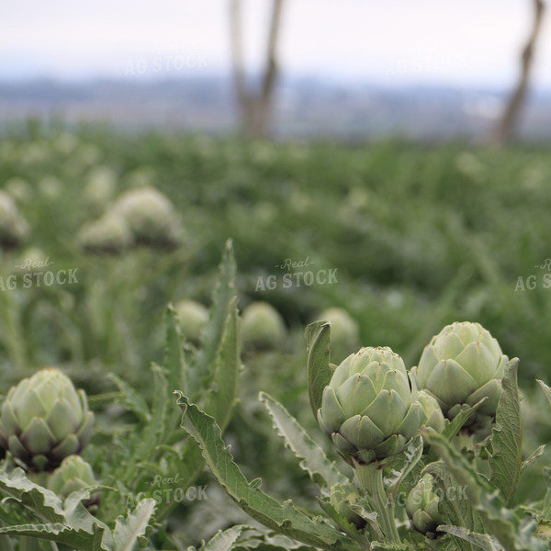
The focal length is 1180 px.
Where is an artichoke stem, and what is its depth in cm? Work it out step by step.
Pixel: (377, 499)
Edges: (365, 465), (395, 543)
Apparent size = √((395 − 365)² + (543 − 465)²) = 84 px
Physical size ≈ 7.3 cm
Depth = focal length × physical size ÷ apparent size = 1180 × 7.3 ÷ 84 = 102.5 cm
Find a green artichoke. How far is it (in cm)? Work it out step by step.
Pixel: (370, 406)
Edges: (365, 463), (376, 348)
Apparent size = √((376 − 365)² + (463 − 348)²) = 116 px
Physical size ≈ 9.6 cm
Depth = focal length × physical size ÷ apparent size = 1180 × 9.6 ÷ 116 = 97.7 cm
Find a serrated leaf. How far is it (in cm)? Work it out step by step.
Pixel: (218, 314)
Edges: (205, 373), (232, 242)
Apparent size = √((232 − 205)² + (373 − 242)²) = 134 px
Physical size ≈ 15.7 cm
Depth = focal length × physical size ÷ apparent size = 1180 × 15.7 ÷ 134 = 138.3 cm
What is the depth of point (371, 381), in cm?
97.9
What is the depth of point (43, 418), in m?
1.182
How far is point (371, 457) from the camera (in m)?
0.997
